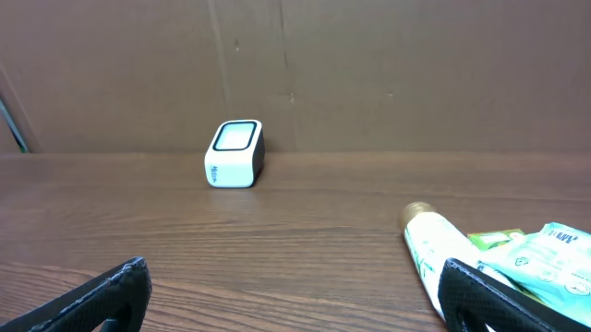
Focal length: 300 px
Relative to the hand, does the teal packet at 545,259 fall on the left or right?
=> right
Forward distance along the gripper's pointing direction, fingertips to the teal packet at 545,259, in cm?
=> about 11.4 centimetres
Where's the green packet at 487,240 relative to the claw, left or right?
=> right
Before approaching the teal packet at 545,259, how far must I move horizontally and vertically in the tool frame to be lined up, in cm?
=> right 20.1 centimetres; down 9.6 centimetres
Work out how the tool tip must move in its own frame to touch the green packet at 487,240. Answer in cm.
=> right 19.4 centimetres; down 12.2 centimetres; forward 17.0 centimetres
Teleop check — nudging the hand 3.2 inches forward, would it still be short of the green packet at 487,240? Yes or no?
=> yes
